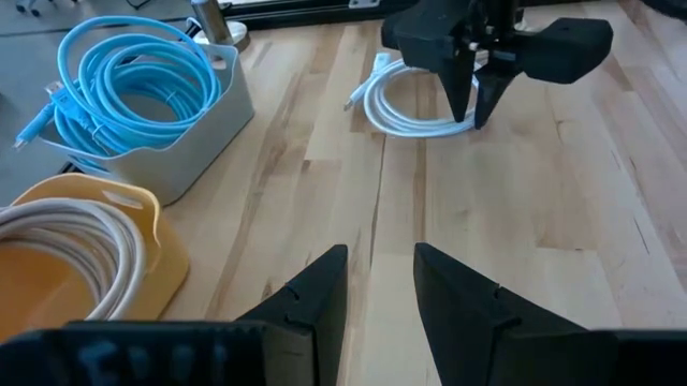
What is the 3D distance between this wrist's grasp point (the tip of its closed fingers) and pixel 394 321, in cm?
17.1

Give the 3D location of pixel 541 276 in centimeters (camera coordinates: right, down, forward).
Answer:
(15.0, 6.1, 26.5)

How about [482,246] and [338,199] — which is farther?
[338,199]

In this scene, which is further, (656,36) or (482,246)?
(656,36)

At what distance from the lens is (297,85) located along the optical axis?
0.479 metres

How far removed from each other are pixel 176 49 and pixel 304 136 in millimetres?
178

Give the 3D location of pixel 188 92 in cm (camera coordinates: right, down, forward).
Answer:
(-19.3, -12.8, 42.3)

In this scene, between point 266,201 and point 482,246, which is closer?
point 482,246

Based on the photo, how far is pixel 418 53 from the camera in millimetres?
263

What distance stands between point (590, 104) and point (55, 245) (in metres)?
0.527

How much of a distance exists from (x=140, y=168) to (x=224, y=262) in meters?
0.120

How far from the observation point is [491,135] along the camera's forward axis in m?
0.363

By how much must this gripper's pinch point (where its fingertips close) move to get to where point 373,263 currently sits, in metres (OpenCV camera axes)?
(0.012, 0.037, 0.184)

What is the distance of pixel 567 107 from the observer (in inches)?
14.64

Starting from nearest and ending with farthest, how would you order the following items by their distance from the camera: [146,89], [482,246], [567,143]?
[482,246] < [567,143] < [146,89]

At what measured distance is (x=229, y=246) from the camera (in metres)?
0.328

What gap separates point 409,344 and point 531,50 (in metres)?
0.232

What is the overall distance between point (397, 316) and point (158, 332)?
0.247 m

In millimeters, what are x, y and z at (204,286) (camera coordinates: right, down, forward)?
(-125, 79, 305)

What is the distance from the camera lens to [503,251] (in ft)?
0.925

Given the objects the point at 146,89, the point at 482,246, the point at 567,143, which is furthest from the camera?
the point at 146,89

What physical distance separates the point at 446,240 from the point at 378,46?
0.337 metres

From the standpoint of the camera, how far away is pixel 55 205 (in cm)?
27.5

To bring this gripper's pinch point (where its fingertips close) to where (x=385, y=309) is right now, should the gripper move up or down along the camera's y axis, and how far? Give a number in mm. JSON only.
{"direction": "down", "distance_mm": 68}

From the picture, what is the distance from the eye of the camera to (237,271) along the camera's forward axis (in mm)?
309

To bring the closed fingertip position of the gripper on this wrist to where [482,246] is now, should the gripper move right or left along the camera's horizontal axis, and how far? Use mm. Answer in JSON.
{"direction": "right", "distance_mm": 103}

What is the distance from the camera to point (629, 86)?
377mm
